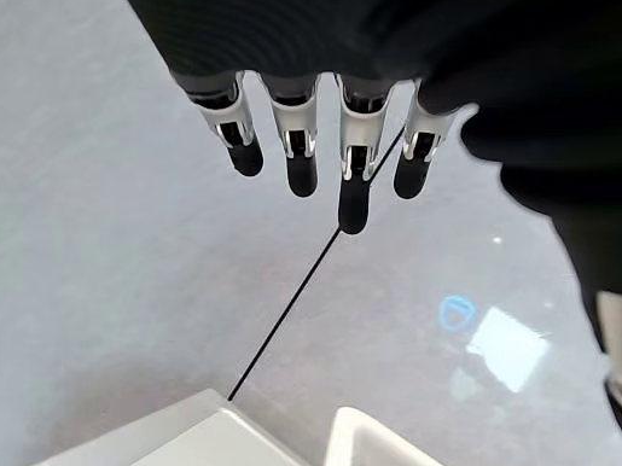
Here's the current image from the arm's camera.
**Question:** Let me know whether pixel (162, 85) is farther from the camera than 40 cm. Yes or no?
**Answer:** Yes.

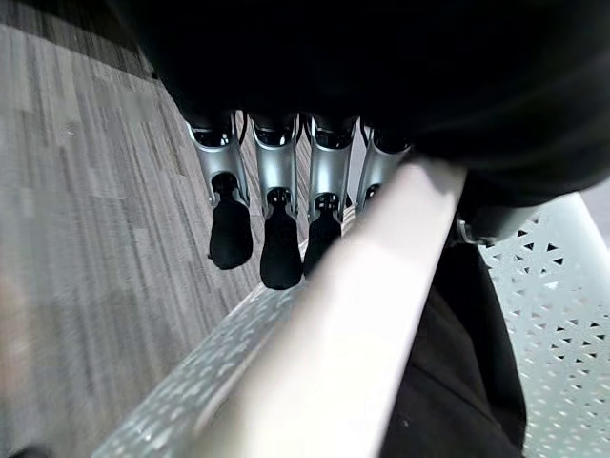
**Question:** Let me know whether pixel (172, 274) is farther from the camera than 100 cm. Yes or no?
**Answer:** No.

